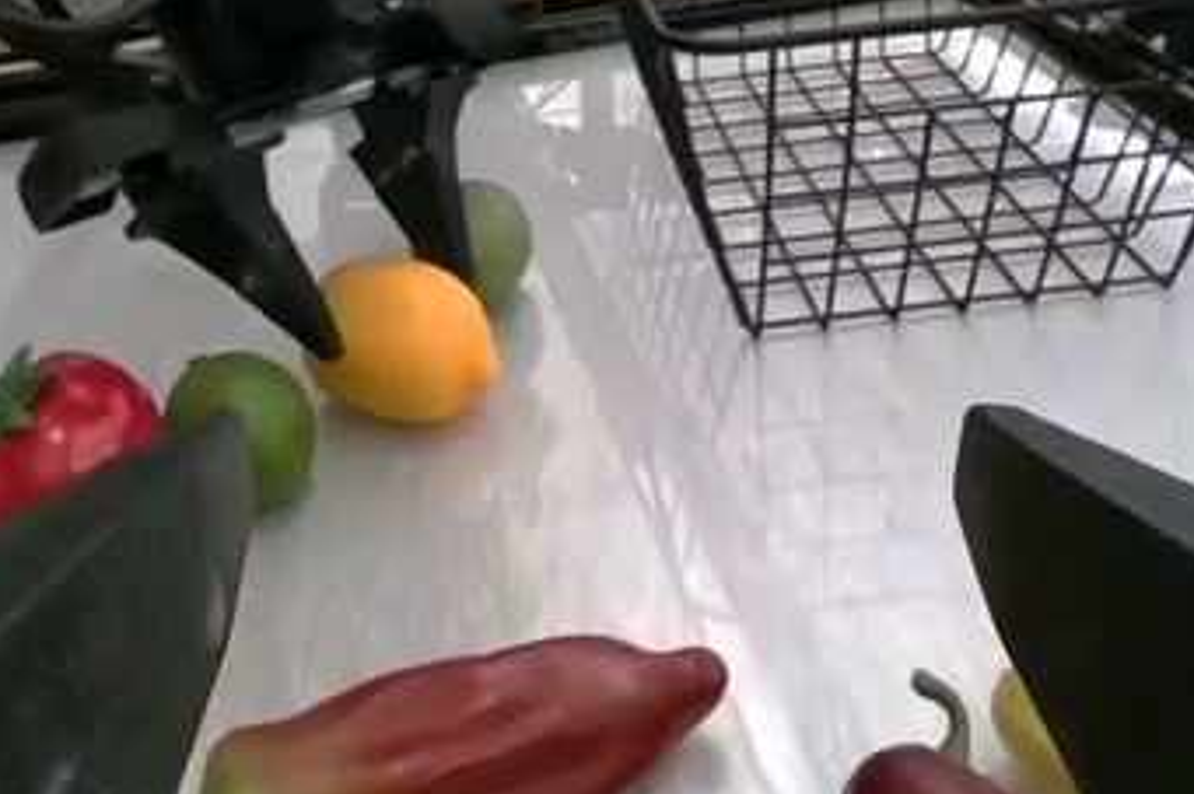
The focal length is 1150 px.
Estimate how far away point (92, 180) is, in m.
0.33
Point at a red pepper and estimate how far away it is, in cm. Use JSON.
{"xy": [390, 788], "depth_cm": 24.1}
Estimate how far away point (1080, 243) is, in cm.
44.3
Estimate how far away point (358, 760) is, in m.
0.24
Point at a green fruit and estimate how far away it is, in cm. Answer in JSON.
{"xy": [232, 383], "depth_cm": 35.6}
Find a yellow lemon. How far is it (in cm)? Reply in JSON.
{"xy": [411, 372], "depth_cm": 37.5}
